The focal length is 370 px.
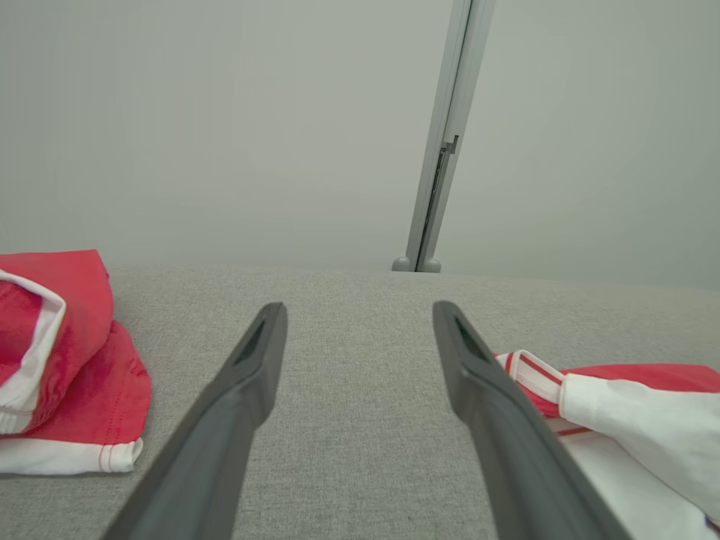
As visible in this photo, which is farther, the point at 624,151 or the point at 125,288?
the point at 624,151

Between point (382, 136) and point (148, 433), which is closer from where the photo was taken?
point (148, 433)

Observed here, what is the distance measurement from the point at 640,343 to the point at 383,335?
0.873 feet

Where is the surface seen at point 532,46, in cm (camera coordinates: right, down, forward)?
(30.9, -40.1, 64.1)

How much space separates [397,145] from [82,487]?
652 mm

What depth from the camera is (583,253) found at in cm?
86.5

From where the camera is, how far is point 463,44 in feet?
2.084

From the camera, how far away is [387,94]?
653 millimetres

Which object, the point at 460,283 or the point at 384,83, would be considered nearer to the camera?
the point at 460,283

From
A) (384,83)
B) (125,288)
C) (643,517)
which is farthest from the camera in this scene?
(384,83)

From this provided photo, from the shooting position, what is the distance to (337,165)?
0.701m

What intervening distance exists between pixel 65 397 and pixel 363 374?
0.182 metres

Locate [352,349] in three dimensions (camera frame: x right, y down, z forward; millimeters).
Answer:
(-6, 65, 303)

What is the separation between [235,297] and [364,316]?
0.418 feet

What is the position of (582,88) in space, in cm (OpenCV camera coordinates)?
(42.6, -34.8, 68.2)

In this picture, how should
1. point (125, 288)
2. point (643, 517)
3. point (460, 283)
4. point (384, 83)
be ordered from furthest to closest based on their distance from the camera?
1. point (384, 83)
2. point (460, 283)
3. point (125, 288)
4. point (643, 517)

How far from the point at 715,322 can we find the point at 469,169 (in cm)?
45.8

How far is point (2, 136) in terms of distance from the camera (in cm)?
59.9

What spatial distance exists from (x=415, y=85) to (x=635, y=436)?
2.038 feet

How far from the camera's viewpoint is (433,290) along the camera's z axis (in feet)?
1.379

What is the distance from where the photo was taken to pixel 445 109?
0.678 metres

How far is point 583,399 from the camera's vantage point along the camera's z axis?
0.216 m

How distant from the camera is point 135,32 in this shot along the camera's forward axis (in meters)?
0.557
